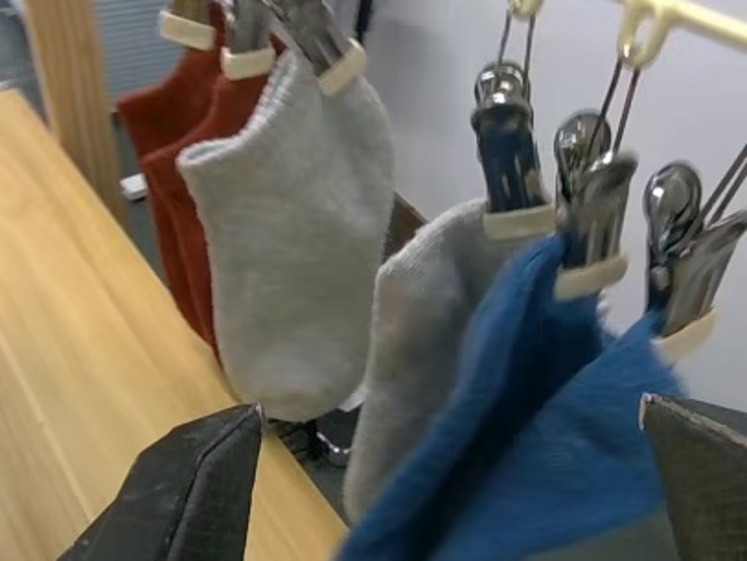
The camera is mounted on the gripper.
In image coordinates, must the light grey sock move up or down to reach the metal clip? Return JSON. Answer: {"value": "up"}
Horizontally speaking, does the metal clip need to move left or right to be in the middle of the image? Return JSON. Answer: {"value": "right"}
Check this for me: is the light grey sock wider than 5 centimetres? Return JSON. Answer: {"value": true}
